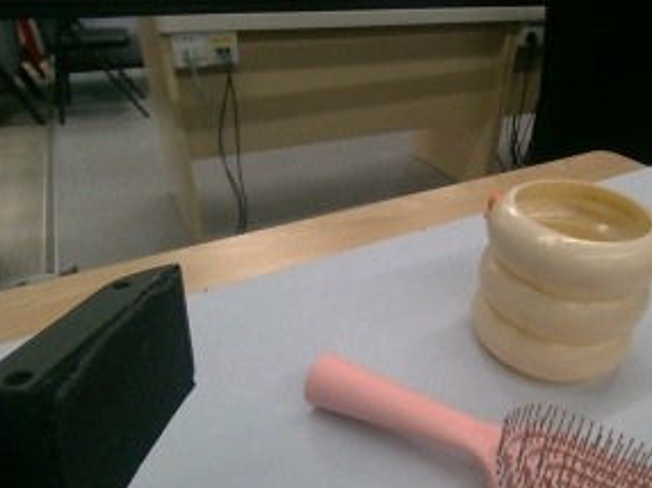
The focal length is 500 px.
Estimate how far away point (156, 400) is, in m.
0.077
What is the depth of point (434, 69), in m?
1.675
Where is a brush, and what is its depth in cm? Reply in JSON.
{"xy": [534, 454], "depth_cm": 23.9}
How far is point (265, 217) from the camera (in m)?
1.747
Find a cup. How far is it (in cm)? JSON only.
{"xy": [568, 279], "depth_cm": 26.0}
